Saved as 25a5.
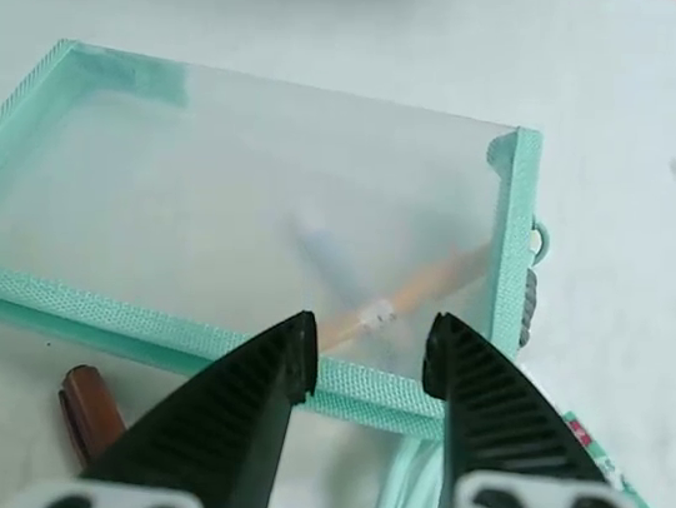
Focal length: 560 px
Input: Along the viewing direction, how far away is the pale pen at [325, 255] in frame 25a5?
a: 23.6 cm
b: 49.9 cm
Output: a
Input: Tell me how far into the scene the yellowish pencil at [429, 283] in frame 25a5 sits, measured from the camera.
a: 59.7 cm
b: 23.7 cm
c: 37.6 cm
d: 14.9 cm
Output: b
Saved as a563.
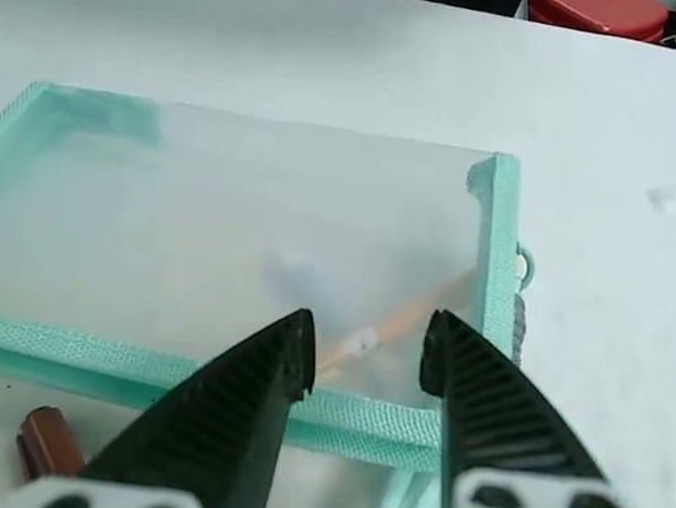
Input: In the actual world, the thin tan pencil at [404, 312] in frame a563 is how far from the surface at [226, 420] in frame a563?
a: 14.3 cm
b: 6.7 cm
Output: a
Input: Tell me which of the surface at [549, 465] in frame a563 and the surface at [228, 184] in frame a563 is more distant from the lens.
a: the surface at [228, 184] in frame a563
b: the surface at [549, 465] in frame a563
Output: a
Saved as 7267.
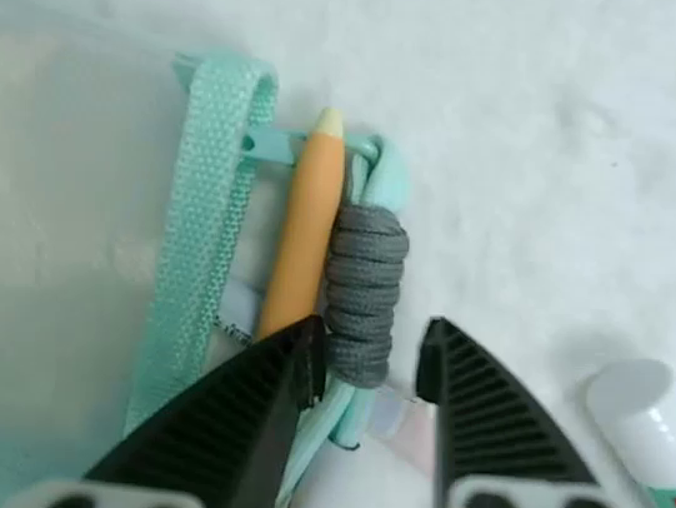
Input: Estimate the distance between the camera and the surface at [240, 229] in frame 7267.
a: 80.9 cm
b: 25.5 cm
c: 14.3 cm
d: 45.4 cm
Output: c
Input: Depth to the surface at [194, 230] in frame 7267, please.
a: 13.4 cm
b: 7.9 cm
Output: a
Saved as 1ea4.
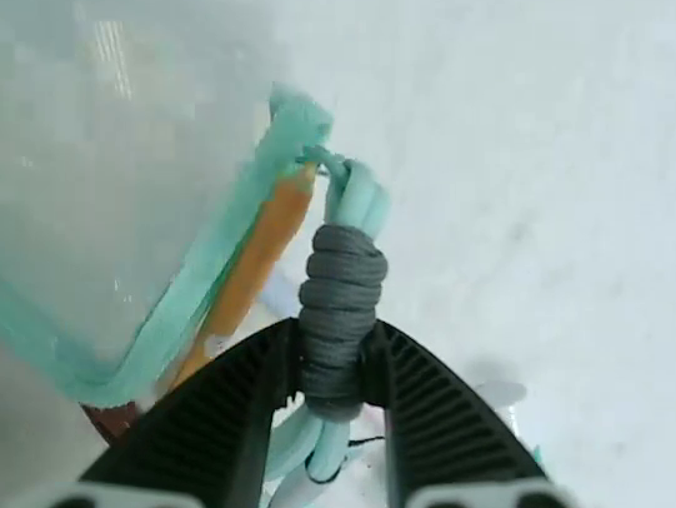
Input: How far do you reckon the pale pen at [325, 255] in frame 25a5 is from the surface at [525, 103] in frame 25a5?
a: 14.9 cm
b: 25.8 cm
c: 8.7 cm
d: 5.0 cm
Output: a
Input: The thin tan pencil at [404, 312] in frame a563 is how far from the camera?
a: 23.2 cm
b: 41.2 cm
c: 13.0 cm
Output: a
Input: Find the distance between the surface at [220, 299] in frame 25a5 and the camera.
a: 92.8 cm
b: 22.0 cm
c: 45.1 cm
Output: b
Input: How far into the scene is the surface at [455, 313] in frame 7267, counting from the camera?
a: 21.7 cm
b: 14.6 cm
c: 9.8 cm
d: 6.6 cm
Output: b
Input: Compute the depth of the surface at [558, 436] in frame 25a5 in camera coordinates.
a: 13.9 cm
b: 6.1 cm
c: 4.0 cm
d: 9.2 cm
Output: d
